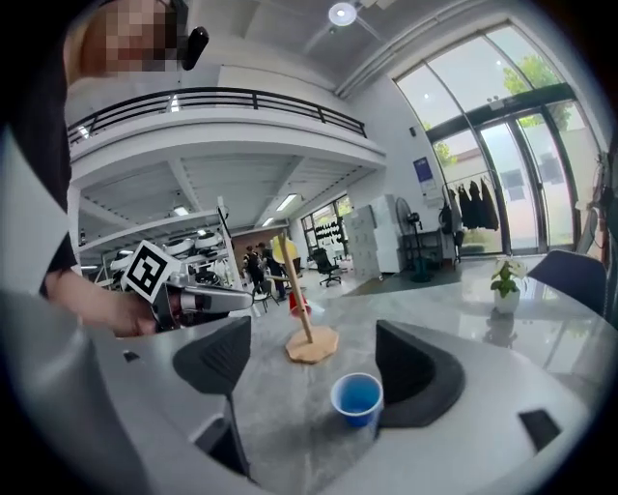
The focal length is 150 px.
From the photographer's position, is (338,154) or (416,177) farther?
(416,177)

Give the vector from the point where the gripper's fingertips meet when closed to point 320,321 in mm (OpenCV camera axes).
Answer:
(36, 219, 412)

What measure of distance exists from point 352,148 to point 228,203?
3.255 meters

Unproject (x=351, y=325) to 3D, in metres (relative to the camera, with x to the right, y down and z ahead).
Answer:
(0.131, 0.252, 0.444)

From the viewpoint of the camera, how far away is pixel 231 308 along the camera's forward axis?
19.9 centimetres

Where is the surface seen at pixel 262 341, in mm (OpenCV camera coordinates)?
(-179, 328, 452)

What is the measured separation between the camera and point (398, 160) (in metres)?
2.615

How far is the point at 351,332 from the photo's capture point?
1.343 feet

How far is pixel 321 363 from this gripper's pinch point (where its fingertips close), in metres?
0.310

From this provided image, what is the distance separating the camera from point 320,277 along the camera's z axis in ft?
16.033

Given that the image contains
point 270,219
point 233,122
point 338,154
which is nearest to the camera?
point 233,122

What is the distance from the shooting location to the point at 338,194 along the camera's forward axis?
432.3 cm

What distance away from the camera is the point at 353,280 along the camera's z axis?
3632 mm

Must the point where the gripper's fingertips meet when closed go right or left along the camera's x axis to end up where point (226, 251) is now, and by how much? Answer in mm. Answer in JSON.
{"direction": "left", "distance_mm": 871}

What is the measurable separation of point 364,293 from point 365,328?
2.361 meters

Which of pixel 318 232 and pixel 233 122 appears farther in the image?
pixel 318 232

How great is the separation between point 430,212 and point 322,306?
3.035 metres

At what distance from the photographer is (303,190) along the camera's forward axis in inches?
165.06

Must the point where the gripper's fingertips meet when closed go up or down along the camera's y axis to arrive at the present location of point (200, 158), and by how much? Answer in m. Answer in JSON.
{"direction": "up", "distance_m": 1.409}

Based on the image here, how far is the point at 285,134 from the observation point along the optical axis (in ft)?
5.357

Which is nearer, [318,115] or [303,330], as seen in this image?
[303,330]

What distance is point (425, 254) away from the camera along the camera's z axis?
2.445m

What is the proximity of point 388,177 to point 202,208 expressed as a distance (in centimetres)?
462.7

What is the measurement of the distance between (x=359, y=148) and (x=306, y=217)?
2.929 metres

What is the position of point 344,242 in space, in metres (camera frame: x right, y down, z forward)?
(1.066, -0.249, 4.804)

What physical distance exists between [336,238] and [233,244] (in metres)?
3.828

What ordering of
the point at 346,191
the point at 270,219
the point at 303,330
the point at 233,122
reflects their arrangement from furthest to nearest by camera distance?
the point at 270,219, the point at 346,191, the point at 233,122, the point at 303,330
